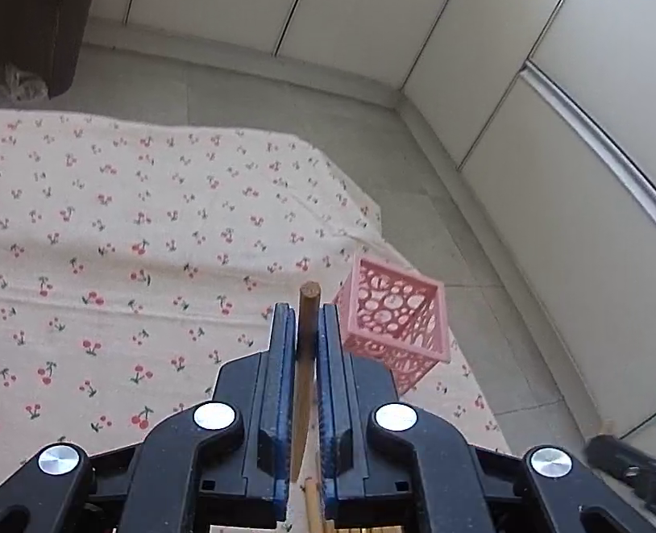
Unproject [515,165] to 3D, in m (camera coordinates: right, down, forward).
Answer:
(0.405, -0.207, 1.003)

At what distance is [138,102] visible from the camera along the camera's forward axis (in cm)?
100.1

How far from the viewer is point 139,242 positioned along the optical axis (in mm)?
409

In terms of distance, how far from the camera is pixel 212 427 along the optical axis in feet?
0.248

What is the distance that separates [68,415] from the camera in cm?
29.5

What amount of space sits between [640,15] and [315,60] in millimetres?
854

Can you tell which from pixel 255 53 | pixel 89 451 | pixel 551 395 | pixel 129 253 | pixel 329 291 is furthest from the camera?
pixel 255 53

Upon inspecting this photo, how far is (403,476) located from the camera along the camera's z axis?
72 mm

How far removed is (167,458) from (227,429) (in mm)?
11

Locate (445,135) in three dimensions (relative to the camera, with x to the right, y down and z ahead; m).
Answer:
(0.304, -0.331, 1.223)

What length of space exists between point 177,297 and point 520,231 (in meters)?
0.795

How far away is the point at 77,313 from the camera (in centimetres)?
34.9

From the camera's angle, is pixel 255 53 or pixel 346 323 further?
pixel 255 53

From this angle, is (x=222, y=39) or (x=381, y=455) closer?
(x=381, y=455)

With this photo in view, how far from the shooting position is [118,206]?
0.427 m

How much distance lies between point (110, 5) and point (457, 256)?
3.296 feet

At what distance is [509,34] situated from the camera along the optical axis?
3.272 ft
